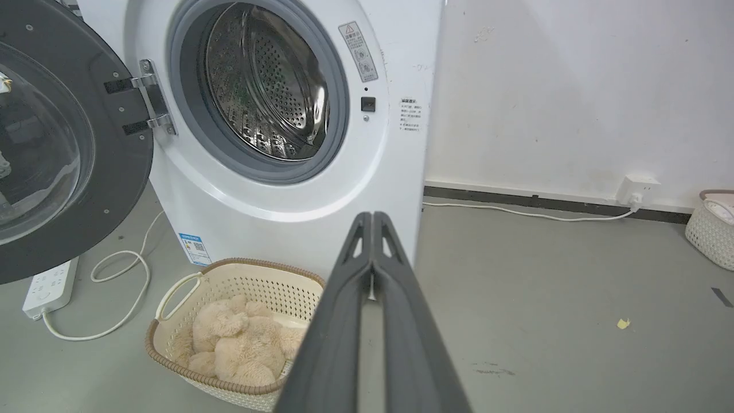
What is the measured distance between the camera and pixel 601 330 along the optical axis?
0.623m

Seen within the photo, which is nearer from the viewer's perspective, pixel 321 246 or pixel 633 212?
pixel 321 246

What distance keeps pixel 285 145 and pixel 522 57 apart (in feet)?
2.318

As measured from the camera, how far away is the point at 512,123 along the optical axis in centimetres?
88.7

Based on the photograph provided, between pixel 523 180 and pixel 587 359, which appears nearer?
pixel 587 359

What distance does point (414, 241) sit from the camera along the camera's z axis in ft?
1.783

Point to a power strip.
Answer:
(49, 287)

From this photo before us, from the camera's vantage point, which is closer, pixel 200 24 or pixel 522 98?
pixel 200 24

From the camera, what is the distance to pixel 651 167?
85.5cm

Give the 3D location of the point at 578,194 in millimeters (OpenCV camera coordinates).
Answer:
(734, -29, 956)

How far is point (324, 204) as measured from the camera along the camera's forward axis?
1.848ft

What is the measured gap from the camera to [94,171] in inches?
18.64

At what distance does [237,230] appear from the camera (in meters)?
0.650

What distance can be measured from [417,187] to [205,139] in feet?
1.404

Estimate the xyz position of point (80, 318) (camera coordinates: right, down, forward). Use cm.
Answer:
(-72.2, 29.2, 67.4)

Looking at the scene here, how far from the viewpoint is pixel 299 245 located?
2.050ft

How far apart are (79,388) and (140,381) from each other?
129mm

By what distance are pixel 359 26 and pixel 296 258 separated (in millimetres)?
483
